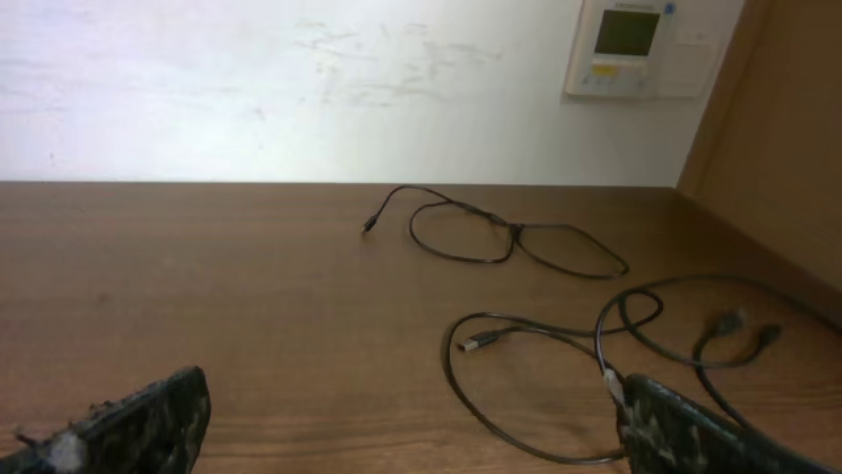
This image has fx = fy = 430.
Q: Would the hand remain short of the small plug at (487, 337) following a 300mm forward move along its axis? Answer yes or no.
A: no
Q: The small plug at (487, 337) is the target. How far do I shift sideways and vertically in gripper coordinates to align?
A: right 57mm, down 152mm
